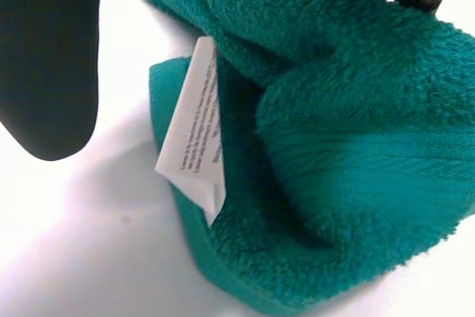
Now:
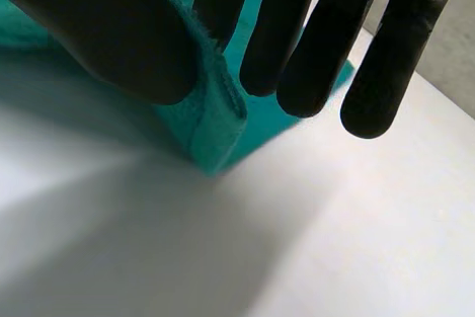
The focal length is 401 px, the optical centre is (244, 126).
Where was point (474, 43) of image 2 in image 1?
out of view
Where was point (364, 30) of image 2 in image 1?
out of view
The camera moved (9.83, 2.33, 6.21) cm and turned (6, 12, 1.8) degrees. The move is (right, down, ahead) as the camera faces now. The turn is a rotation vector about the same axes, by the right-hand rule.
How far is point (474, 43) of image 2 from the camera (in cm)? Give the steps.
In image 1: out of view, so can't triangulate
Depth ≈ 58.5 cm
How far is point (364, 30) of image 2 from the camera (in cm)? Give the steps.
In image 1: out of view, so can't triangulate
Depth ≈ 65.1 cm
